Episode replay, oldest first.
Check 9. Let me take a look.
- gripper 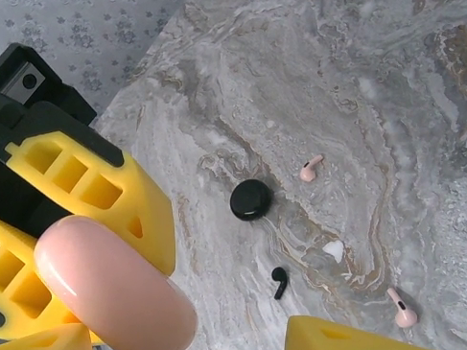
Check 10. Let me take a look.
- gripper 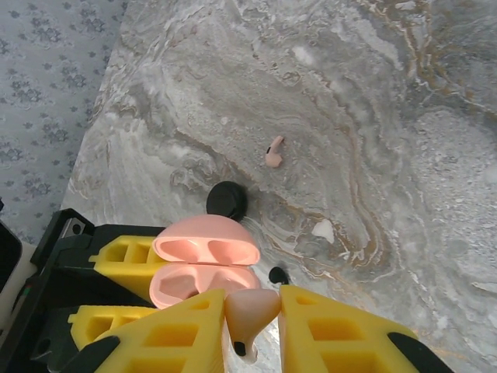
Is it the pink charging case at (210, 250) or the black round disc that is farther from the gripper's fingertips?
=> black round disc
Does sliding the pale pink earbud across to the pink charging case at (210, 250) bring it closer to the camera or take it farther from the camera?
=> closer
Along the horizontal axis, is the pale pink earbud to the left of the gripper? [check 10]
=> no
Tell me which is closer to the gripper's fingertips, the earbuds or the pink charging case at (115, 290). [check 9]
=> pink charging case
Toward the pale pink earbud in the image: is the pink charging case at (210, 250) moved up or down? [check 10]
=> up
